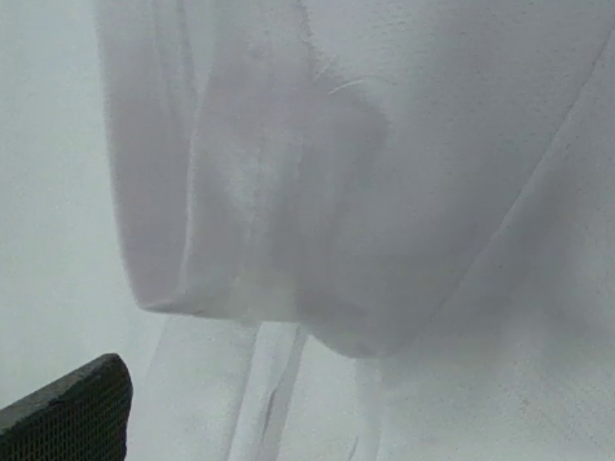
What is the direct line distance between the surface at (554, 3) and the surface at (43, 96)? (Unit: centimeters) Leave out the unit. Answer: 12.5
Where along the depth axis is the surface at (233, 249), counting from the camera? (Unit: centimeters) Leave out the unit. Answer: 18.8
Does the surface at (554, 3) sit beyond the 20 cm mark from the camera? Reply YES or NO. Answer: NO
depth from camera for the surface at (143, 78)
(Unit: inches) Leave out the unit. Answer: 7.3
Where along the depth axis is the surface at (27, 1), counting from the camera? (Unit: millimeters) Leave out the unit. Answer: 197
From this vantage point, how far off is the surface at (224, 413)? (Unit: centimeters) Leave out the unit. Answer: 21.4
